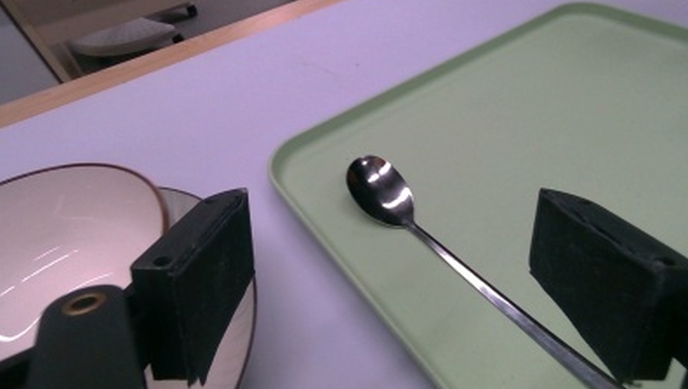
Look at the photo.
Depth comparison of the spot at pixel (86, 219) and the spoon @ (379, 190): the farther is the spoon @ (379, 190).
Of the bowl @ (54, 242) and the tray @ (595, 112), the more remote from the camera is the tray.
Of the pair the spot at pixel (351, 138) and the spot at pixel (463, 285), the one farther out is the spot at pixel (351, 138).
Weighing the spot at pixel (596, 296) against the spot at pixel (202, 19) for camera distance, the nearer is the spot at pixel (596, 296).
The camera is separated from the spot at pixel (523, 4) by 407 mm.
Measured in 3D, the distance from the spot at pixel (86, 219) to the spoon @ (379, 190) is 153 mm.
